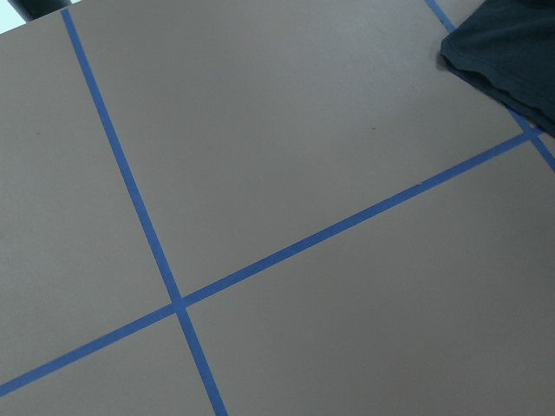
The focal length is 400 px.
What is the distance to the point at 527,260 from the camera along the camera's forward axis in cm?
38.6

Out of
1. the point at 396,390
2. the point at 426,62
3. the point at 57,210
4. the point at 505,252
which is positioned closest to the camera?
the point at 396,390

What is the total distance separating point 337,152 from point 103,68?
0.290 m

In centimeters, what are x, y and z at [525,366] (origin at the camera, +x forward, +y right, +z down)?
(35.9, 22.2, 14.0)

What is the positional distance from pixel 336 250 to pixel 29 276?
12.08 inches

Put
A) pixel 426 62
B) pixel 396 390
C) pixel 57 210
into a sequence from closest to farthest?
pixel 396 390, pixel 57 210, pixel 426 62

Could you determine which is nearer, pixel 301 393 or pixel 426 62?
pixel 301 393

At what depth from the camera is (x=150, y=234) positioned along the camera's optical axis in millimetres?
409

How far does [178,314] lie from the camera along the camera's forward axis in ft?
1.264

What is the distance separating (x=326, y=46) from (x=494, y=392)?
392 millimetres

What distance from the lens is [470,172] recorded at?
0.415 meters

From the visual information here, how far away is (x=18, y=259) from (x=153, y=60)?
0.262 meters

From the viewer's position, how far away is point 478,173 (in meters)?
0.414

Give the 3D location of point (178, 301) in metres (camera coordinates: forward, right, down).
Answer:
(0.389, -0.096, 0.088)

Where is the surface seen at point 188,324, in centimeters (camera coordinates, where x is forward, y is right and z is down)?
(38.2, -8.5, 10.8)

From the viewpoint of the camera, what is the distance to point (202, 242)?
15.94 inches

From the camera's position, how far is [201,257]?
1.314 feet

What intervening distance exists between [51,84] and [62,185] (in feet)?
0.428

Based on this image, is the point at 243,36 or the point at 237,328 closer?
the point at 237,328

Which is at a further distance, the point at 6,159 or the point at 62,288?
the point at 6,159

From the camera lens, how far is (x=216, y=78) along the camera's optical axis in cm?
46.0

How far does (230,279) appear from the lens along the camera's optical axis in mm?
393

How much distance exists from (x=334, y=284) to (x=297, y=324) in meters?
0.052
